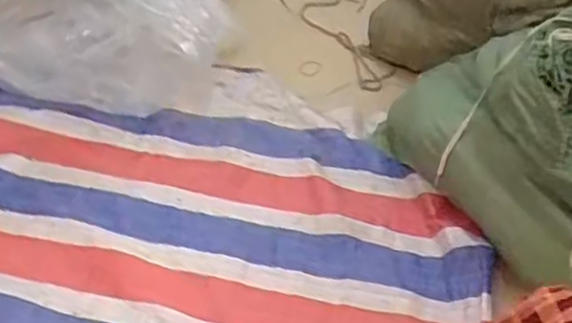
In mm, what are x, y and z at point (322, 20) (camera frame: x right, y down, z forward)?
(82, -317, 1487)

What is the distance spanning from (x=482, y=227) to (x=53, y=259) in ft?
2.066

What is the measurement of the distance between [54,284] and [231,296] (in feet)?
0.815

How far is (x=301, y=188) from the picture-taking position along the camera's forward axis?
3.706ft

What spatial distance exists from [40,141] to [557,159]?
813mm

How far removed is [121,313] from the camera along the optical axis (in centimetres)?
92.1

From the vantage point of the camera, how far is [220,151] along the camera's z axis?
1161 millimetres

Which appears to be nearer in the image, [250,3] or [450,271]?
[450,271]

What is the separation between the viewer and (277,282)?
3.250ft

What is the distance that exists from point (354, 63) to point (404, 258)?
19.79 inches

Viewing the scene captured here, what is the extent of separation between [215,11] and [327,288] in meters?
0.553

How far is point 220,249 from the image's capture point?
102.6cm

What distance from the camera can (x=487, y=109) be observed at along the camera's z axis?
944 mm

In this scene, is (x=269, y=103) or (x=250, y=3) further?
(x=250, y=3)

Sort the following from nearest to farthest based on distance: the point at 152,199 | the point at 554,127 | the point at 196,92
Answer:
the point at 554,127
the point at 152,199
the point at 196,92

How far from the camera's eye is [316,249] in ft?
3.397

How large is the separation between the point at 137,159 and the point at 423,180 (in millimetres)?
484

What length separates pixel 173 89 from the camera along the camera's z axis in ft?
4.021

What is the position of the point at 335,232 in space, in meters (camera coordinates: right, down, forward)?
(0.077, 0.110, 1.044)

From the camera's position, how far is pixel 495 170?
892 millimetres

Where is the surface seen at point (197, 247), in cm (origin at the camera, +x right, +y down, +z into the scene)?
(-13.4, 13.0, 102.2)

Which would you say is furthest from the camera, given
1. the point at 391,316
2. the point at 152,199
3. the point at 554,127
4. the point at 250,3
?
the point at 250,3

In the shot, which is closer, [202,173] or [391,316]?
[391,316]
